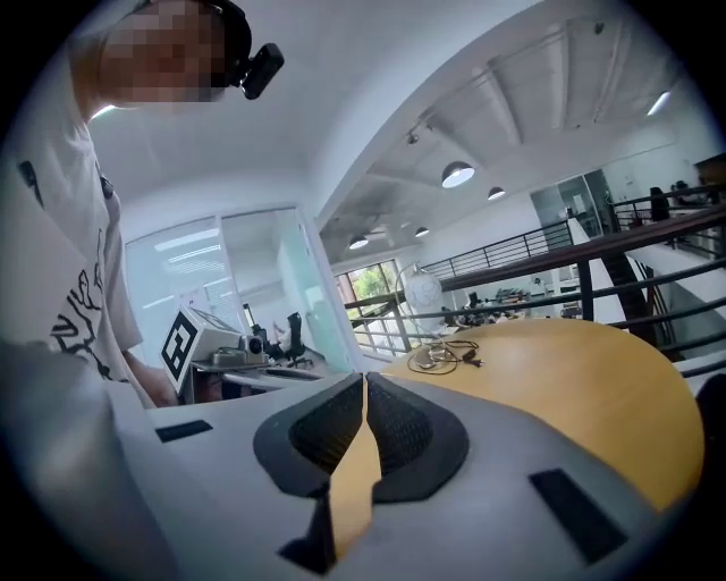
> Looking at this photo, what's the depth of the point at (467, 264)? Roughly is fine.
Approx. 5.1 m.
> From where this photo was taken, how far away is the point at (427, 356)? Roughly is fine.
Approx. 0.7 m.
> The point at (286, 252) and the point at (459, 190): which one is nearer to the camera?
The point at (286, 252).
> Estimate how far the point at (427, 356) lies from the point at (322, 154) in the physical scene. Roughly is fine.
Approx. 2.2 m.
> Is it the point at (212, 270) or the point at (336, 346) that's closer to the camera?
The point at (212, 270).
